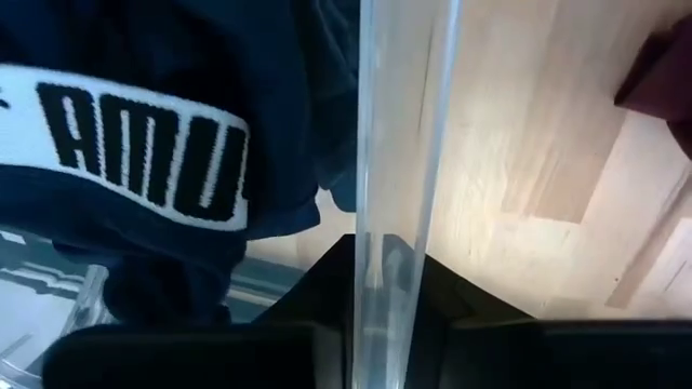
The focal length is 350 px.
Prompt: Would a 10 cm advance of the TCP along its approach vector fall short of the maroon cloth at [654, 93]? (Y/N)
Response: N

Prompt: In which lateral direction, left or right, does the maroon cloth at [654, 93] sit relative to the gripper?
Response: right

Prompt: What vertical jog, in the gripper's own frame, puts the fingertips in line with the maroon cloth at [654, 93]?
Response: 4.4 cm up

